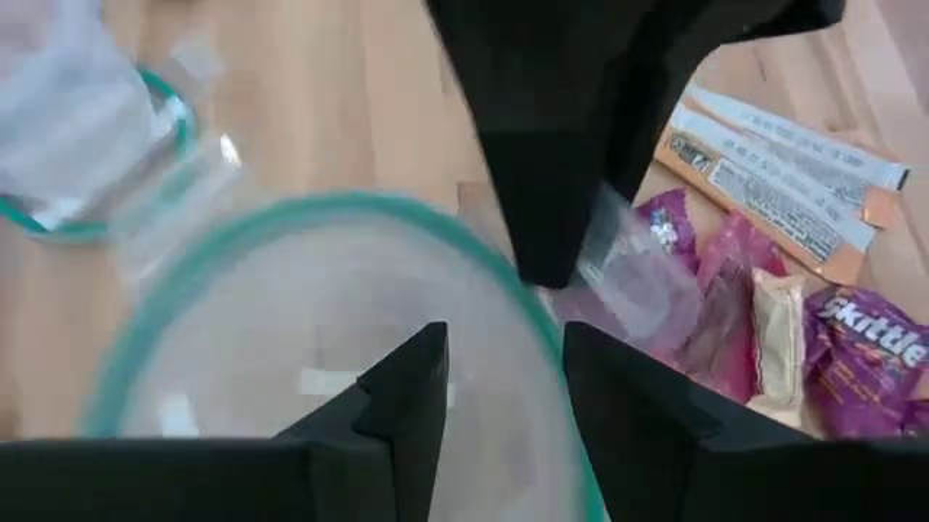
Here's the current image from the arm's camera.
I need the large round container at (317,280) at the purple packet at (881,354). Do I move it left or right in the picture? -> right
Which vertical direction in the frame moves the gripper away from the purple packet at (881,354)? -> up
